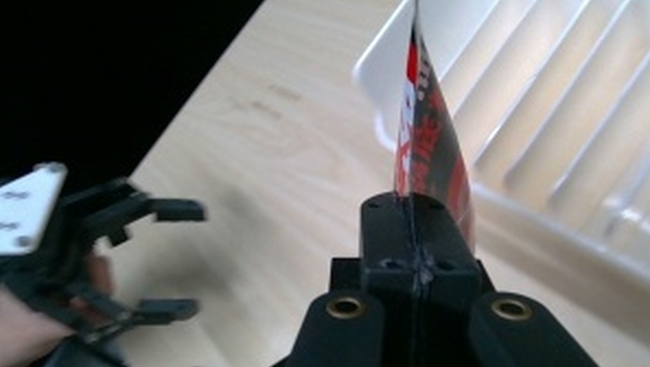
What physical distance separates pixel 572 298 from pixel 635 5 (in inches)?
6.54

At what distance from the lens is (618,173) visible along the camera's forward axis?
26.5 cm

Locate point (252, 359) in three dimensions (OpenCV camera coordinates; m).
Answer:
(-0.054, 0.134, 0.361)

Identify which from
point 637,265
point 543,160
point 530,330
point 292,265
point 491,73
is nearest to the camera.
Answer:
point 530,330

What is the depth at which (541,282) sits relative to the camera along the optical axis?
269mm

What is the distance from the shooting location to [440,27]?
1.042 feet

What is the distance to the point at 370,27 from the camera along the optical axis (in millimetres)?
459

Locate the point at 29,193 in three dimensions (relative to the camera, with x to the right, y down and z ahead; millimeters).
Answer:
(-184, 6, 306)

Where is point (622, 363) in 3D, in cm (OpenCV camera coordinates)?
(15.2, 9.2, 23.1)

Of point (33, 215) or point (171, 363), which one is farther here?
point (171, 363)

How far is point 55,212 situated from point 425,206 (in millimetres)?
325

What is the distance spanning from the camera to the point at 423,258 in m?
0.08

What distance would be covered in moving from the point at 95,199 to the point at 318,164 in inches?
6.93

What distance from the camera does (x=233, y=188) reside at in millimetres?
464

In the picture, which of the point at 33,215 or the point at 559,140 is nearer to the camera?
the point at 559,140

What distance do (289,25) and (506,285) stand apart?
38.1 centimetres

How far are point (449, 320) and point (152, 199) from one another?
0.34 meters

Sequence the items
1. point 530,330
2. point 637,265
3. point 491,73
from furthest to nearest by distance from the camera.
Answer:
point 491,73
point 637,265
point 530,330

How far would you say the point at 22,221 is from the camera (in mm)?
297

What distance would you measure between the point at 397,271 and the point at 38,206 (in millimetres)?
295

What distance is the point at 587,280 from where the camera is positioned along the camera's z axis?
256mm

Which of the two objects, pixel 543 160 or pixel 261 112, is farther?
pixel 261 112

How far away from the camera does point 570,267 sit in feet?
0.87
